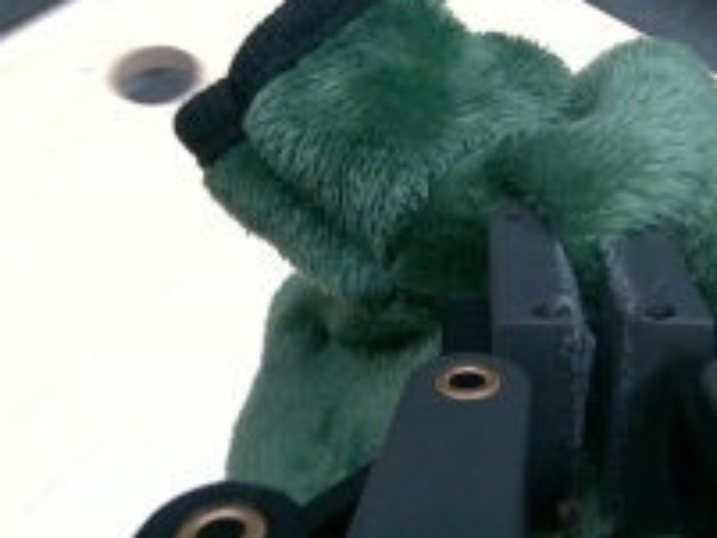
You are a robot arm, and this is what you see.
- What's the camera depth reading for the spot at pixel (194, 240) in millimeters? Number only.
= 419
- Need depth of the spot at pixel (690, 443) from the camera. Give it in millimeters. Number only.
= 74
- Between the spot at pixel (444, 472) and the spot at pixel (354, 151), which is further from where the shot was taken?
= spot at pixel (354, 151)
